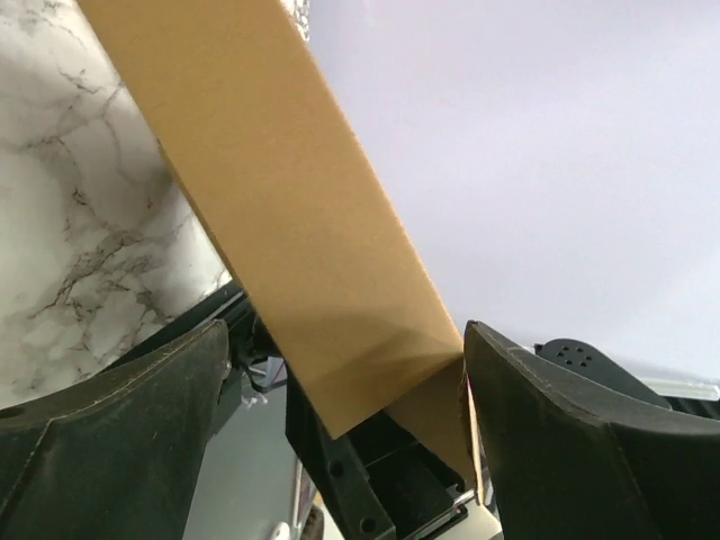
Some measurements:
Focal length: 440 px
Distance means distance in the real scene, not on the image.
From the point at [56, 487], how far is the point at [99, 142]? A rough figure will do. About 0.29 m, straight-line.
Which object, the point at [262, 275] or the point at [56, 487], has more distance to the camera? Farther: the point at [262, 275]
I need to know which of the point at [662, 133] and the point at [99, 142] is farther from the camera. Looks like the point at [662, 133].
